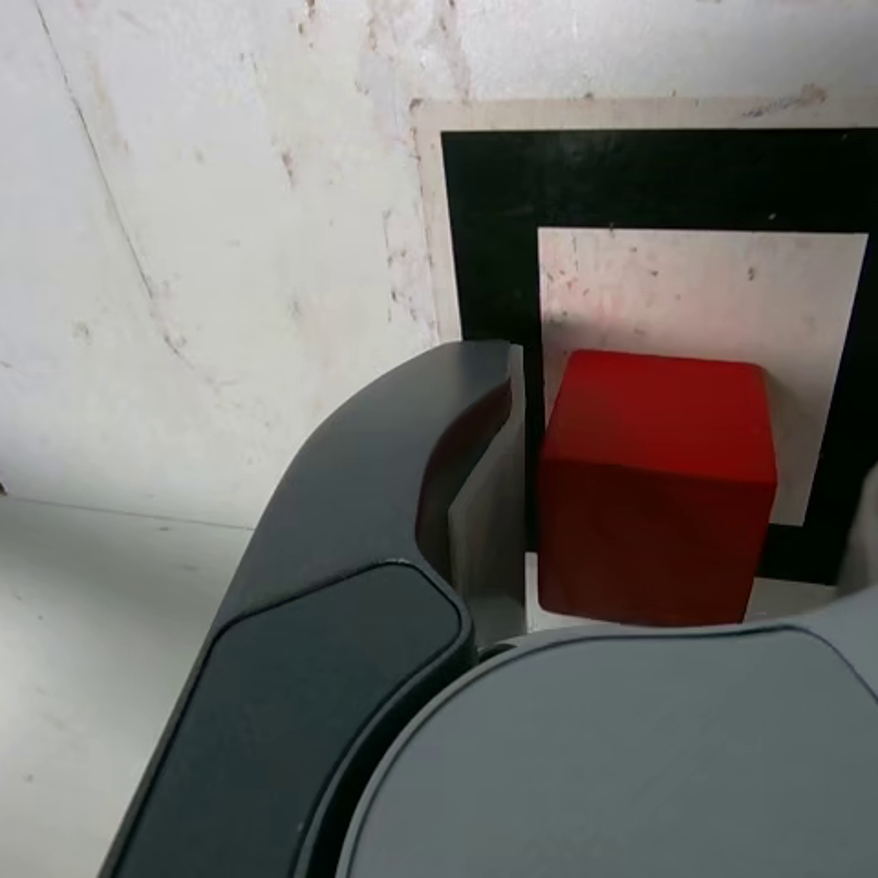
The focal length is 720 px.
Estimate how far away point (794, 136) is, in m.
0.12
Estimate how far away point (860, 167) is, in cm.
12.2
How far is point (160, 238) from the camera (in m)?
0.16
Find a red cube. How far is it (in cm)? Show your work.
Position in the image: (659, 485)
Opposite edges: (539, 480), (772, 501)
Apparent size = sqrt((772 - 539)^2 + (501 - 480)^2) = 234 px
Actual size ≈ 3.9 cm
Depth = focal length * actual size / apparent size = 720 * 3.9 / 234 = 12.0 cm
